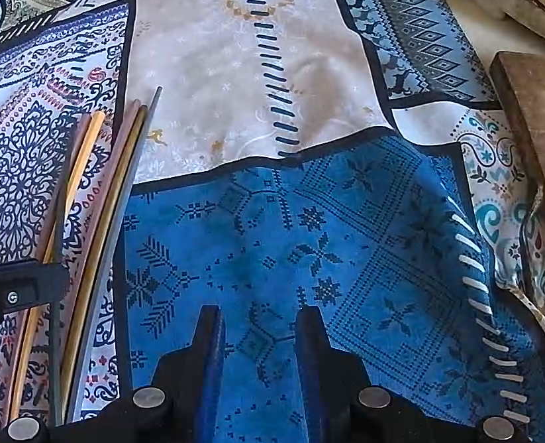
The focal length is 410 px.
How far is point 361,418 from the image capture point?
75 mm

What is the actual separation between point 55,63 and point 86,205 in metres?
0.149

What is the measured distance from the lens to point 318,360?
94mm

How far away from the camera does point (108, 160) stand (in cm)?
23.2

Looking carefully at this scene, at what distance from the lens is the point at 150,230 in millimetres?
217

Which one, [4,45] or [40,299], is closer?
[40,299]

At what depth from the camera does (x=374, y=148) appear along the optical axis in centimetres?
21.0

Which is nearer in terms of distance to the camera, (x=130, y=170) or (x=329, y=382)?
(x=329, y=382)

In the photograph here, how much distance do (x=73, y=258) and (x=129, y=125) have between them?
0.088m

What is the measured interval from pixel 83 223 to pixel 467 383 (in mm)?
224

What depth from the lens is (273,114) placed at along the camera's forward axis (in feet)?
0.778

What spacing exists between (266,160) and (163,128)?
0.230ft

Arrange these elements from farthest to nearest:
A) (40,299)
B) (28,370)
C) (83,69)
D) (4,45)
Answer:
1. (4,45)
2. (83,69)
3. (28,370)
4. (40,299)

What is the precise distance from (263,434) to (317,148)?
15.1cm

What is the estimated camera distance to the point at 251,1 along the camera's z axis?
269 millimetres

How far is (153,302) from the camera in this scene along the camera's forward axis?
202 mm

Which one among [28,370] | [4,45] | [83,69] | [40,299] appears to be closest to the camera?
[40,299]

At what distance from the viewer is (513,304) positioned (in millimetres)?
160

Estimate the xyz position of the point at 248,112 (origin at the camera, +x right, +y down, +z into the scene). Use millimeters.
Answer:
(-14, -65, 239)

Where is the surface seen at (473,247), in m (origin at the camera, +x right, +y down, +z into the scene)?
(0.094, 0.012, 0.174)

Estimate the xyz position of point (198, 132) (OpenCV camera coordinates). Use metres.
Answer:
(-0.044, -0.053, 0.239)

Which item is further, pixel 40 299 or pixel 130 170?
pixel 130 170

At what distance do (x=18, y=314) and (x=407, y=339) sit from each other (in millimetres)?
215
